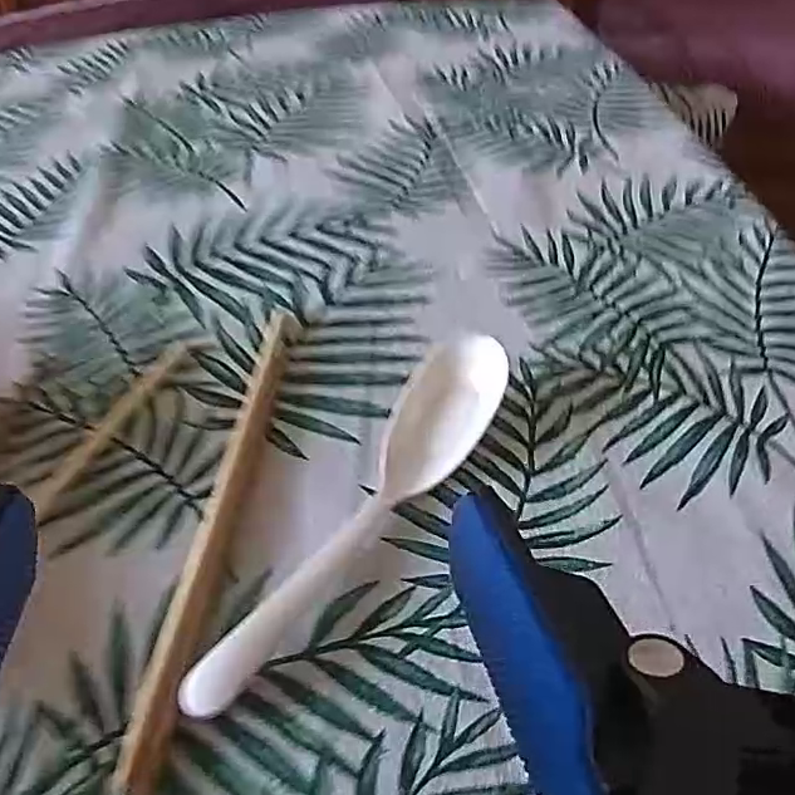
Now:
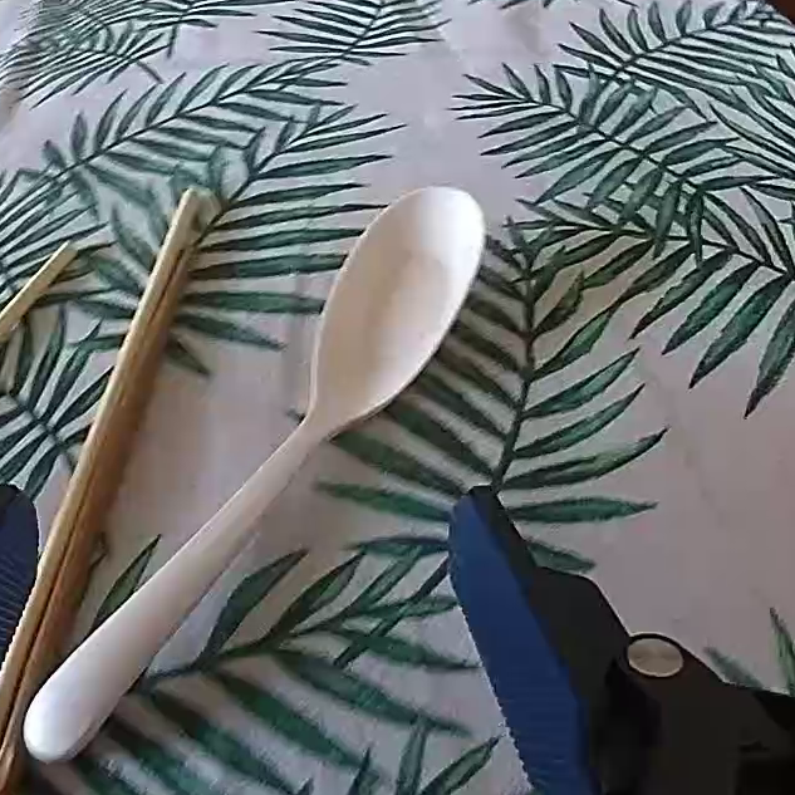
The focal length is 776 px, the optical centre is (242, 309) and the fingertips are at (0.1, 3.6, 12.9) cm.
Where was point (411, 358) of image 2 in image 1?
[451, 456]
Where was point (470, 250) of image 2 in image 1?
[498, 384]
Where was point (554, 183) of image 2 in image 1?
[555, 332]
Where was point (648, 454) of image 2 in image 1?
[608, 531]
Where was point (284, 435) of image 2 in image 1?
[360, 503]
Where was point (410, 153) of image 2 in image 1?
[447, 297]
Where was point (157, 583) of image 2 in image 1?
[276, 599]
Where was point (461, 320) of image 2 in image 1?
[487, 433]
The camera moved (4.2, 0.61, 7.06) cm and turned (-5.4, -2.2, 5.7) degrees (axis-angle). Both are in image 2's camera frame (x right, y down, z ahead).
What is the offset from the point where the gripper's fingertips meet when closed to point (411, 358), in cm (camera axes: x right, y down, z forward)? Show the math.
Same point in image 1: (451, 456)
Lens distortion: too large to triangulate
Estimated depth ≈ 17.1 cm
Right of the camera = (x − centre x) × depth / focal length = (411 − 242) × 17.1 / 776 = 3.7 cm
Down from the camera = (y − centre y) × depth / focal length = (358 − 309) × 17.1 / 776 = 1.1 cm
Offset = (right, down, depth) − fingertips = (3.7, 1.1, 17.1) − (0.1, 3.6, 12.9) = (3.6, -2.5, 4.2) cm
If I closed now, would that point be between the fingertips? no
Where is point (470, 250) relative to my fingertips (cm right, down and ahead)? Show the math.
Same point in image 1: (498, 384)
Lens distortion: too large to triangulate
Estimated depth ≈ 17.7 cm
Right of the camera ≈ 5.4 cm
Down from the camera ≈ -1.4 cm
Offset = (right, down, depth) − fingertips = (5.4, -1.4, 17.7) − (0.1, 3.6, 12.9) = (5.3, -5.0, 4.8) cm
If I closed now, would that point be between the fingertips? no
